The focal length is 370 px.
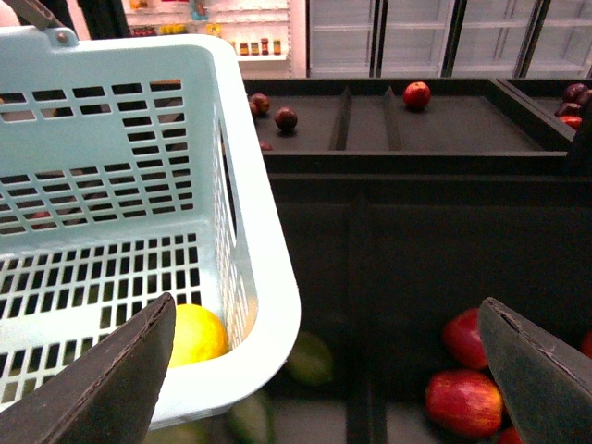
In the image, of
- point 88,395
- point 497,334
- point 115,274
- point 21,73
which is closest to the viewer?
point 88,395

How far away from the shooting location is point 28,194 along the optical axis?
1.157 feet

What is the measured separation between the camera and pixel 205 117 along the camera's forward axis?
1.053 ft

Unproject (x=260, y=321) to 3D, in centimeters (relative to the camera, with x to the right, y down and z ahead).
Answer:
(-1.4, 3.8, 14.6)

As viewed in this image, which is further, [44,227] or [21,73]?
[44,227]

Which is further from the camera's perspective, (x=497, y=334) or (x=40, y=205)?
(x=40, y=205)

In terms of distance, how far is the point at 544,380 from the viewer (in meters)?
0.077

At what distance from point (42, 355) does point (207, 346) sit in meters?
0.155

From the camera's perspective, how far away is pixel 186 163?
352 mm

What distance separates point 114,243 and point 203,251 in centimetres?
9.8

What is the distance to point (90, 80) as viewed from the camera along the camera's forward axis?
0.934ft

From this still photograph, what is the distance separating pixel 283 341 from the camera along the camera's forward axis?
140 mm

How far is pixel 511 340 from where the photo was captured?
0.086m

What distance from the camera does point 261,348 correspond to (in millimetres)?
138

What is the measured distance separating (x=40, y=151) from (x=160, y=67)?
13.1cm

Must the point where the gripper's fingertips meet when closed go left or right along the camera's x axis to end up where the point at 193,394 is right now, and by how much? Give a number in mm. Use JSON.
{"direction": "left", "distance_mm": 43}

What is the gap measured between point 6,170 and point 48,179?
31 mm

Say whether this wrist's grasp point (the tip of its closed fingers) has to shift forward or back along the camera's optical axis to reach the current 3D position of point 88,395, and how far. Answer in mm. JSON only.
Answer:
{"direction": "back", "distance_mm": 36}

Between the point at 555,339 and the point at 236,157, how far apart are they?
0.560ft

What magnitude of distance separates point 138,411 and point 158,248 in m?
0.320

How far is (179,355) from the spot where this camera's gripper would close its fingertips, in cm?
19.3

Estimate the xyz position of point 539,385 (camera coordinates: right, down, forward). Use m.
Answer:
(0.052, 0.034, 0.078)

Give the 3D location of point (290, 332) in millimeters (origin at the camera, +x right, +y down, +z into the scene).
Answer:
(-2, 41, 143)

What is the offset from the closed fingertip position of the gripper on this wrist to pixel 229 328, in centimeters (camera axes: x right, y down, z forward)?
(-6.1, 6.0, 19.6)

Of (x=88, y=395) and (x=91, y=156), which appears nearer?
(x=88, y=395)

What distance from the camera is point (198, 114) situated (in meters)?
0.318

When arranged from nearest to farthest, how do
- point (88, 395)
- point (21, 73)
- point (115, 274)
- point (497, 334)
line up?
1. point (88, 395)
2. point (497, 334)
3. point (21, 73)
4. point (115, 274)
